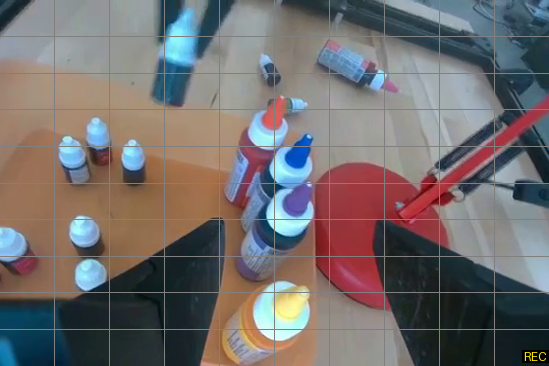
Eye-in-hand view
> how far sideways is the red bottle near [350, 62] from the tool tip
I need to move sideways to line up with the red bottle near [350, 62], and the move is 104 mm to the right.
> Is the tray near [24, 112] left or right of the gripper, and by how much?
The lateral offset of the tray near [24, 112] from the gripper fingertips is 221 mm to the left.
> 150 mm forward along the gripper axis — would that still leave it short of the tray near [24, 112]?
Yes.
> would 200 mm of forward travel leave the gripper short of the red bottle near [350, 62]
Yes.
